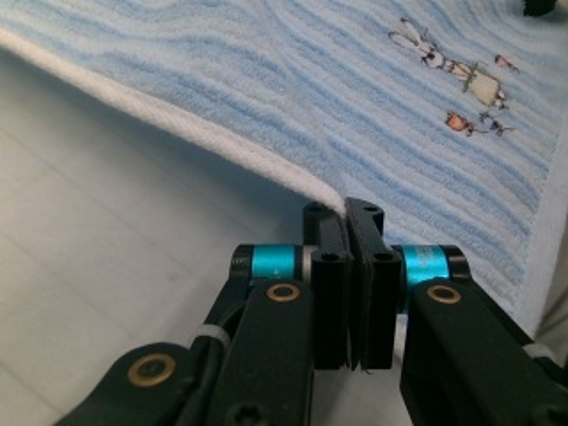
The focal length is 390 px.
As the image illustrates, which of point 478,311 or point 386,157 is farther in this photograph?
point 386,157

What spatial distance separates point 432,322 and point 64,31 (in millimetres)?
120

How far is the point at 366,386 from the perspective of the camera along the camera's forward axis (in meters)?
0.090

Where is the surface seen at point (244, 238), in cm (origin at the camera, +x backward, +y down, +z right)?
(-10.8, 0.7, -1.1)

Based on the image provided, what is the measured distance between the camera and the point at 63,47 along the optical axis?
0.104 meters

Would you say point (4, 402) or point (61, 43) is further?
point (61, 43)

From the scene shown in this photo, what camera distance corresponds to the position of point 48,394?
0.272 feet

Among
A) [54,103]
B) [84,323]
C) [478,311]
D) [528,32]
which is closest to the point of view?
[478,311]

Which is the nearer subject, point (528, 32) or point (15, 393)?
point (15, 393)

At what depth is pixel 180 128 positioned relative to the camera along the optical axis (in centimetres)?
10.3

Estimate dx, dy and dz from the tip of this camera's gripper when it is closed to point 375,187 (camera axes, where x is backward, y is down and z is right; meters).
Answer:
(-0.010, -0.016, 0.015)

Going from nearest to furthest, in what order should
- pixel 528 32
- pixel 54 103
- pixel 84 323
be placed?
1. pixel 84 323
2. pixel 54 103
3. pixel 528 32

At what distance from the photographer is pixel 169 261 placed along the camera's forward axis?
0.103 meters

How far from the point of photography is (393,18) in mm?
181

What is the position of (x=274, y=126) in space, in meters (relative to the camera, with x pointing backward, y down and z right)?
(-0.112, -0.025, -0.003)

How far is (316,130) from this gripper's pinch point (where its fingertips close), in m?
0.036

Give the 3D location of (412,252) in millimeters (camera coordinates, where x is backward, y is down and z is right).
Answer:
(-83, 9, 28)

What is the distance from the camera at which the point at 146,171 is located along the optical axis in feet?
0.374

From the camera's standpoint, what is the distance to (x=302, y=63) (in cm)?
15.2

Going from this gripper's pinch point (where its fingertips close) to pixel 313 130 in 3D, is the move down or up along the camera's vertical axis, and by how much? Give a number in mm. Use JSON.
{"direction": "up", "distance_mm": 33}

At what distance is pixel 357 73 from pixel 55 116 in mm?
112

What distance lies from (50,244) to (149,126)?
40 millimetres

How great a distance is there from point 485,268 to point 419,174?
0.125ft

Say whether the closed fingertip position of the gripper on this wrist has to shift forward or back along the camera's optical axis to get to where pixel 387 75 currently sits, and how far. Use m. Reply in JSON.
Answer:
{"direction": "forward", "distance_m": 0.051}

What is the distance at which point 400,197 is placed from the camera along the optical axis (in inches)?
4.90

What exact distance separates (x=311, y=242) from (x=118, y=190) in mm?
56

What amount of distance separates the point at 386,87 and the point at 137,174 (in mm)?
105
